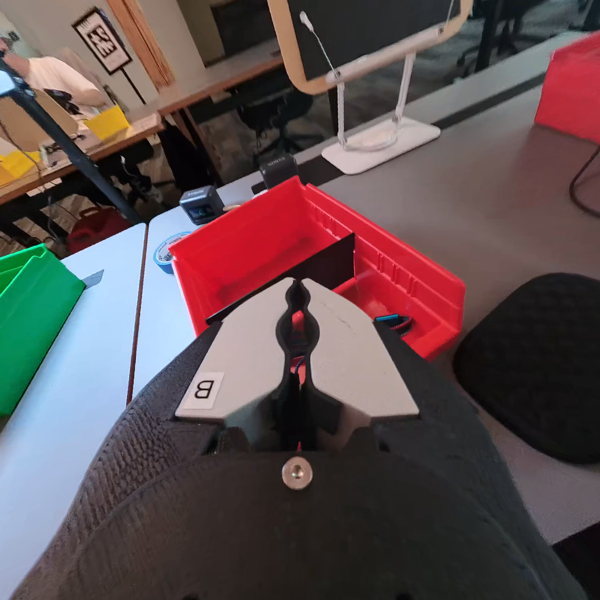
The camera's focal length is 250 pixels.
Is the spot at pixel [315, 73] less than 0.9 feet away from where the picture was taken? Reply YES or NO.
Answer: NO
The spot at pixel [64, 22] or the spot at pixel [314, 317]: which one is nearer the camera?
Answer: The spot at pixel [314, 317]
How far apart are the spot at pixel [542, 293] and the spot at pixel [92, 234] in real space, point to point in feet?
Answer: About 7.6 feet
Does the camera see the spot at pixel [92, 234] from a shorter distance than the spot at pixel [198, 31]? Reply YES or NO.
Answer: YES
